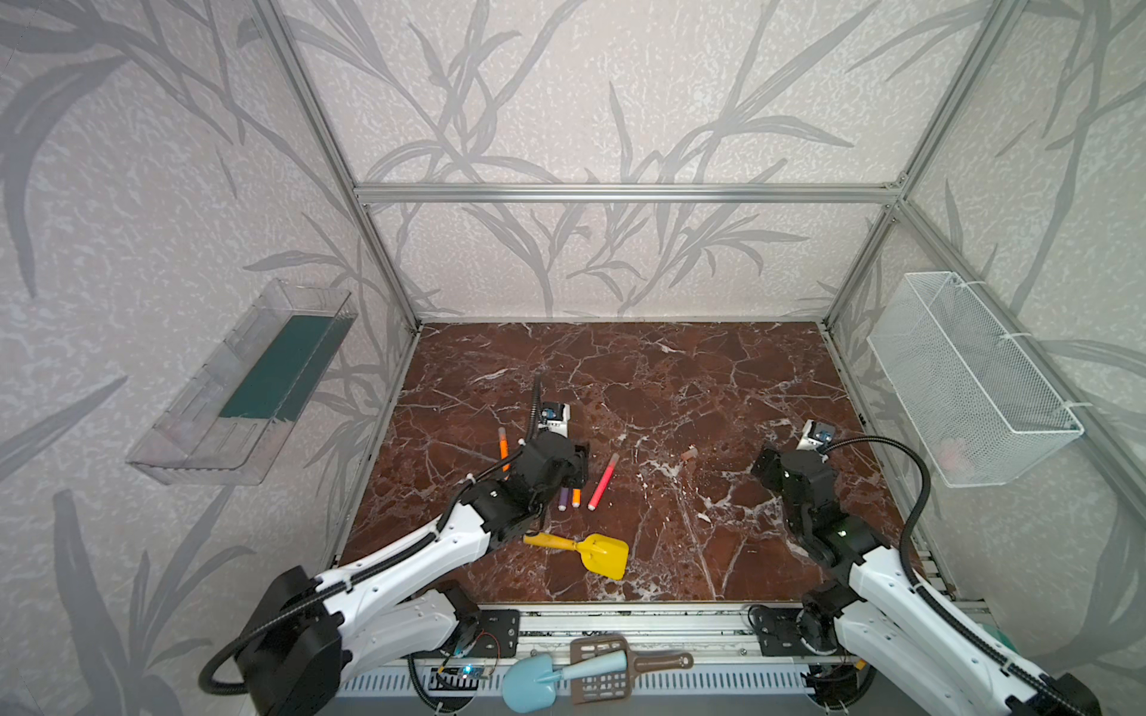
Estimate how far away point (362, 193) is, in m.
0.960
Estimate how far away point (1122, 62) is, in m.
0.585
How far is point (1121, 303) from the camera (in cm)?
58.5
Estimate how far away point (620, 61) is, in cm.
79.8
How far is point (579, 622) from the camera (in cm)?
77.5
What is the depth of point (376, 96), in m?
0.831
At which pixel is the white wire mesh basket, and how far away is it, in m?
(986, 409), 0.634 m
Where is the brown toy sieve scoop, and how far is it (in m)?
(618, 685), 0.711 m
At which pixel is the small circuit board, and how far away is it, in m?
(465, 670), 0.720 m
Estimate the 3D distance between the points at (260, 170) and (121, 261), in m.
0.289
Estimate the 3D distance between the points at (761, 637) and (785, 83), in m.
0.998
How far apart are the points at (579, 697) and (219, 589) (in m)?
0.572
